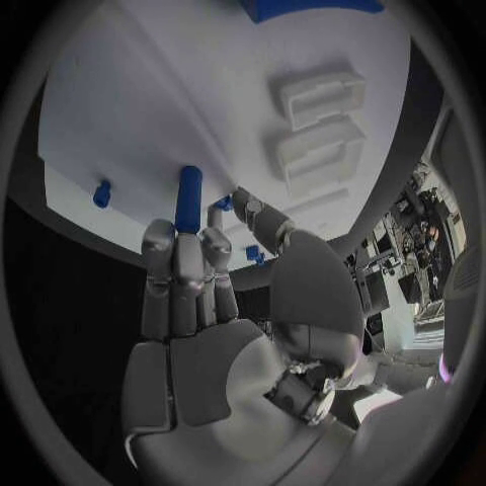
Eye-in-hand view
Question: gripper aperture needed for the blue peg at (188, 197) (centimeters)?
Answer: ~1.5 centimeters

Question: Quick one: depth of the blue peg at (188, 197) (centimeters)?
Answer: ~8.1 centimeters

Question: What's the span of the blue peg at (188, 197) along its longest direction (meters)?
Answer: ~0.042 meters

